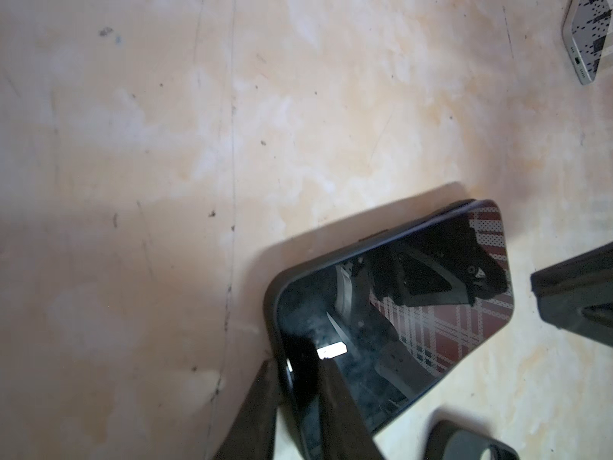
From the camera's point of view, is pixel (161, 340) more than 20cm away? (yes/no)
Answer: No
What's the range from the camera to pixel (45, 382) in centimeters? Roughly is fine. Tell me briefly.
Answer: Close to 7cm.
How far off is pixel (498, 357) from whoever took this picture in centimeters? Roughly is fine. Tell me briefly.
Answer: 18cm from the camera.
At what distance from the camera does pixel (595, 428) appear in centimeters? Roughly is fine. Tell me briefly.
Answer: 26cm from the camera.
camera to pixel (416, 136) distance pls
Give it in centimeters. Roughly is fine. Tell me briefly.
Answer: 15cm from the camera.
